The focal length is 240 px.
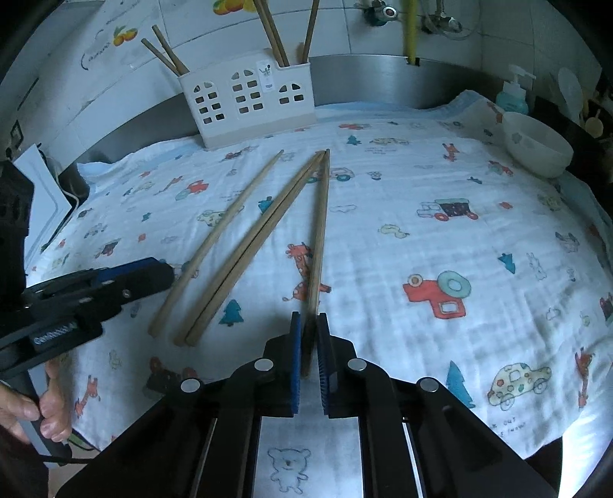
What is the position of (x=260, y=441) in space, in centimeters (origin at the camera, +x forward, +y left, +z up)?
(9.0, 2.2, -9.0)

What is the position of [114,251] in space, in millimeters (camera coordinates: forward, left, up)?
(213, 228, 11)

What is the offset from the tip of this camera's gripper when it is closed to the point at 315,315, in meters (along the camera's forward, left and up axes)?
(0.003, -0.004, 0.005)

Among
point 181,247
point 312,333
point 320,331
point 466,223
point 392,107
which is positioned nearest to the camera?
point 320,331

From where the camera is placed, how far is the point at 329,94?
361 millimetres

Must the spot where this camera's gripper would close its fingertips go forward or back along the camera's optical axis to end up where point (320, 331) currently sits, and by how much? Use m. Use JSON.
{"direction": "back", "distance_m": 0.025}

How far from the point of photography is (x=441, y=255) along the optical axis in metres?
0.14

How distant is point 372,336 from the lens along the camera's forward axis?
0.12 meters

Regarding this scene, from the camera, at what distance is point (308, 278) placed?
0.492ft

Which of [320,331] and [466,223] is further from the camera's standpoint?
[466,223]

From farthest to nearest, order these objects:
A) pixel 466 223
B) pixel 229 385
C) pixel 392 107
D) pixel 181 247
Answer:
1. pixel 392 107
2. pixel 181 247
3. pixel 466 223
4. pixel 229 385

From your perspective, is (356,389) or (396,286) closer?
(356,389)

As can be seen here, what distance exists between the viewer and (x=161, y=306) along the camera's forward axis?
15.2 cm

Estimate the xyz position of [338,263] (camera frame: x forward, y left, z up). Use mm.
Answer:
(154, -21, -2)

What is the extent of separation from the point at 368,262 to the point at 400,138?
0.22 metres

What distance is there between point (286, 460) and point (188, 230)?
0.663 ft

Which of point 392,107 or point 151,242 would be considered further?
point 392,107

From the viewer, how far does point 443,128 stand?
282 mm

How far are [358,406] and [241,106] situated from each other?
36.8 cm

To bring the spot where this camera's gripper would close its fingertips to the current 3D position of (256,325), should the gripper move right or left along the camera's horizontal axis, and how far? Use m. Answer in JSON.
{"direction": "left", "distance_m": 0.030}

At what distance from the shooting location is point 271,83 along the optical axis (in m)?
0.26

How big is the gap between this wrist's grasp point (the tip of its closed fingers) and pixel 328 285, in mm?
29

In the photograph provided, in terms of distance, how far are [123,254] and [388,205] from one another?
0.898ft

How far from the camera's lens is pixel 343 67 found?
0.32 meters

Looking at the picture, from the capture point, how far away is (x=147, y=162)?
373 mm

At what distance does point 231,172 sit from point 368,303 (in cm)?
22.2

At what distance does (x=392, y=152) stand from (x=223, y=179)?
200 millimetres
